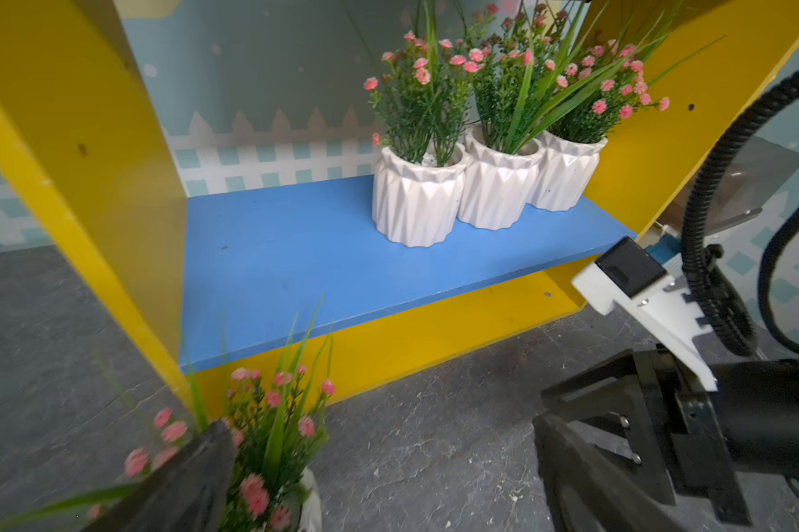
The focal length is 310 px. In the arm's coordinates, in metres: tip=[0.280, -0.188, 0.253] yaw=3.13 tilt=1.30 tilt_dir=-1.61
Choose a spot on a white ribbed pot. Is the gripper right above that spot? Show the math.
White ribbed pot: pixel (415, 195)
Where the gripper would land: below the picture
Gap right in the picture ≈ 0.035 m
Gap up in the picture ≈ 0.207 m
Picture right, in the arm's axes = (cos(yaw), sin(yaw)) = (cos(3.13), sin(3.13)) = (-1.000, 0.012)
Picture up, in the arm's axes = (-sin(yaw), cos(yaw)) = (-0.012, -1.000)
Move = gap right × picture right + gap up × picture up = 0.035 × (-1.000, 0.012) + 0.207 × (-0.012, -1.000) = (-0.037, -0.207) m
Goal = tip + move = (0.280, -0.188) + (-0.037, -0.207) = (0.243, -0.395) m
Distance to move = √((-0.037)² + (-0.207)²) = 0.210 m
Lined up (within 0.02 m)? 0.210 ≥ 0.02, so no
